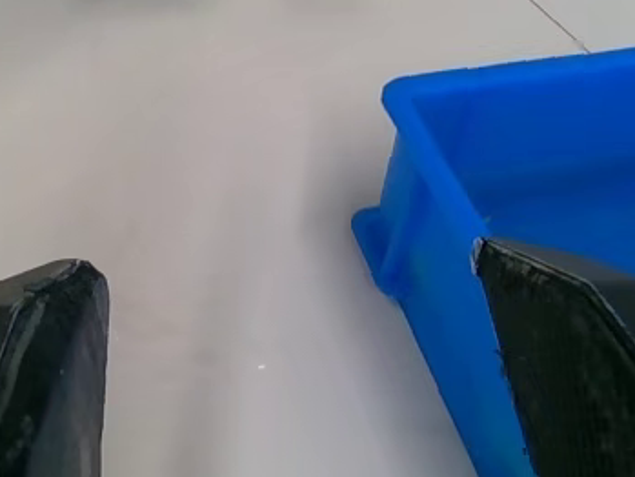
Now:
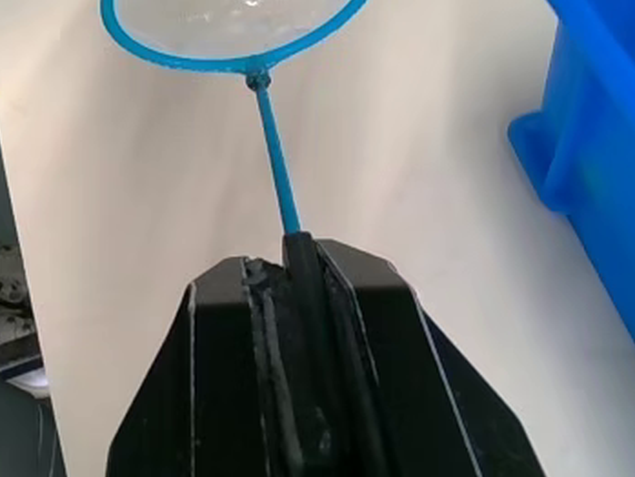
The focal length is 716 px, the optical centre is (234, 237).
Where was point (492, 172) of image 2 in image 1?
[335, 259]
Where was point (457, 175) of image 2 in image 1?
[305, 259]
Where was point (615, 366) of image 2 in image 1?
[432, 439]
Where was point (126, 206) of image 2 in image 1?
out of view
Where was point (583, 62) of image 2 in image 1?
[416, 169]
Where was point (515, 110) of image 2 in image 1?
[359, 204]
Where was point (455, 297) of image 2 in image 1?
[297, 370]
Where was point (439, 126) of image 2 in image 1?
[292, 214]
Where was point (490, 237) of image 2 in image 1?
[331, 317]
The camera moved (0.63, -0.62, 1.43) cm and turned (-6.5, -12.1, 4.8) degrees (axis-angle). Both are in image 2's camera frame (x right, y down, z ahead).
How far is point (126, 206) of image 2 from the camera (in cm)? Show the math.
Match in image 1: out of view, so can't triangulate
Depth ~ 31.3 cm
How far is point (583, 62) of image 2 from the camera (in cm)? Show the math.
Match in image 1: (416, 169)
Lens distortion: small
Without the rotation = (416, 169) rotated by (6.5, 12.1, -4.8) degrees = (583, 53)
Disparity in y = 53 - 62 = -9 px, too small to triangulate
Depth ~ 20.6 cm
